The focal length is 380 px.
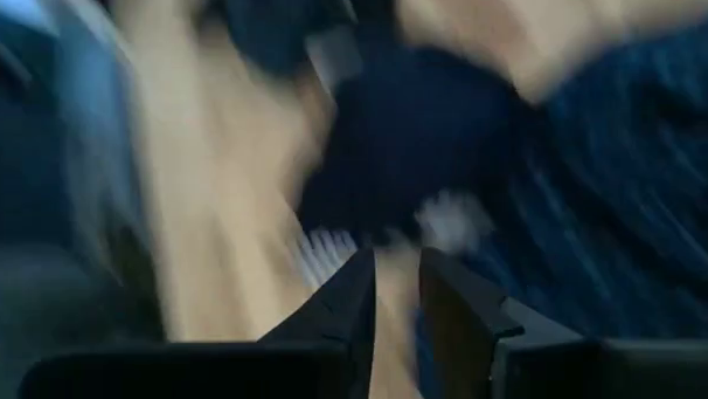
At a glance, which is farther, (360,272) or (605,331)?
(605,331)

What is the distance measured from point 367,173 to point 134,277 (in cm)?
30.7

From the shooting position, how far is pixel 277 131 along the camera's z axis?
354mm

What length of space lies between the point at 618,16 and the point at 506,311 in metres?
0.250

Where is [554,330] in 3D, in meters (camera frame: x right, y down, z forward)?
(0.032, 0.021, 0.060)

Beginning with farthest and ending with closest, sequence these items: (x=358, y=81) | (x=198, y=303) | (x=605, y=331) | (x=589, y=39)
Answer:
(x=198, y=303) → (x=358, y=81) → (x=589, y=39) → (x=605, y=331)

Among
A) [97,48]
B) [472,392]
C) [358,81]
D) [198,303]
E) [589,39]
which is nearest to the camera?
[472,392]

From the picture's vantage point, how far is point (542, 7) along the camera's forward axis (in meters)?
0.253

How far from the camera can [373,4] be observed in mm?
308

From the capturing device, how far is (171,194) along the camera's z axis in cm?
41.7

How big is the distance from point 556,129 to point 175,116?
395 millimetres

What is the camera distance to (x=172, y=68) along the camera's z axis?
46.1 cm

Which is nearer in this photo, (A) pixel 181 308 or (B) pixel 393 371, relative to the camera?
(B) pixel 393 371

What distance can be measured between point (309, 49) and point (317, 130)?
70 millimetres

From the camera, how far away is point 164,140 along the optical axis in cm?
44.2

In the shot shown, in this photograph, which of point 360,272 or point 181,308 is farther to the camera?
point 181,308

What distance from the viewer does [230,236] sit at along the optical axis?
0.359 metres

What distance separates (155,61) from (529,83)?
447 millimetres

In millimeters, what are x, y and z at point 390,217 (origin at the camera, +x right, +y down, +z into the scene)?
(25, 12, 260)

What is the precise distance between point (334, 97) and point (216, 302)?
0.215 metres

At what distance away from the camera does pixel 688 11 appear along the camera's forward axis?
0.687ft

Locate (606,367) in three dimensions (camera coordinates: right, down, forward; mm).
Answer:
(25, 17, 36)

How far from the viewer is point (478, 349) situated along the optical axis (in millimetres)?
67
